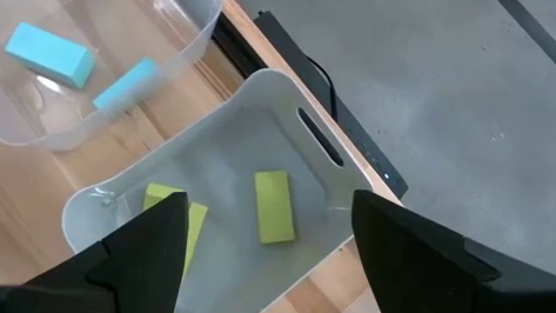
**Does aligning the hand with the light blue block near (52, 55) involve moving right? Yes or no?**
No.

**Compute the depth of the light blue block near (52, 55) in camera coordinates. Roughly is fine.**
Roughly 321 mm from the viewpoint.

